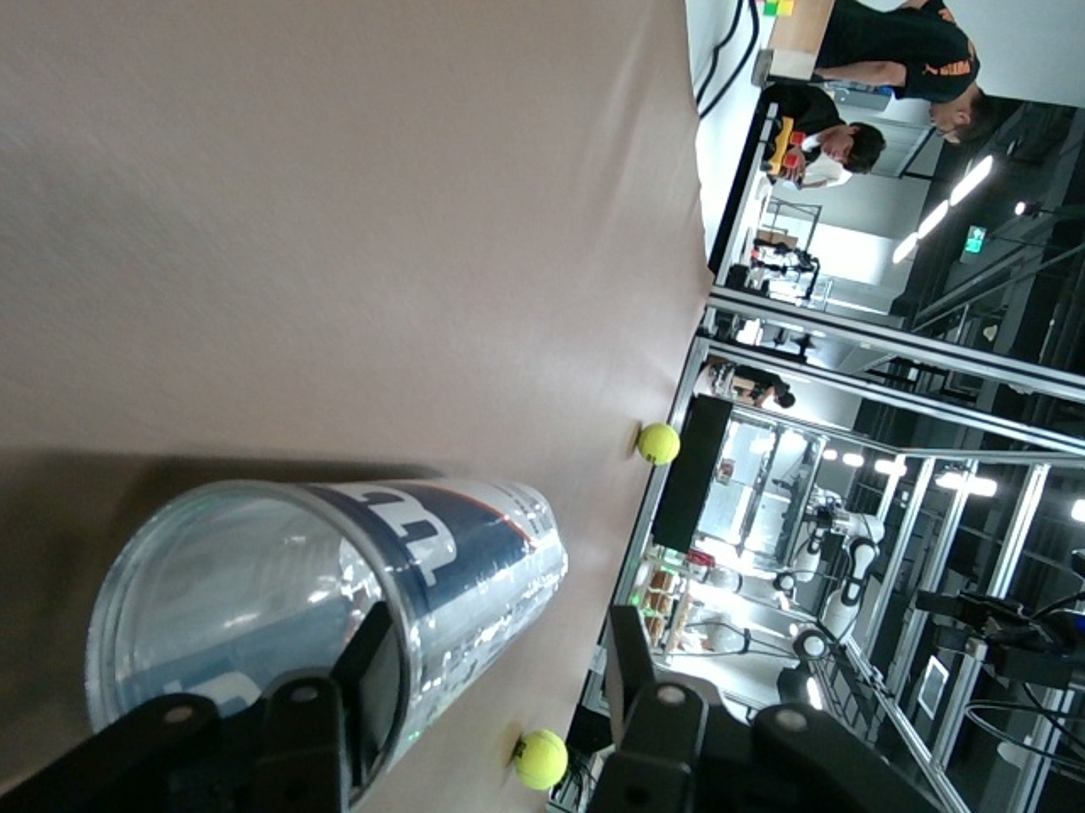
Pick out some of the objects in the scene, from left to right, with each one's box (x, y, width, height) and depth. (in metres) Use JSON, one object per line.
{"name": "clear plastic container", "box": [86, 479, 480, 290], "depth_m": 0.181}
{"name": "yellow tennis ball", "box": [514, 730, 54, 61], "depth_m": 0.818}
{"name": "yellow tennis ball", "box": [637, 422, 43, 44], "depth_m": 1.044}

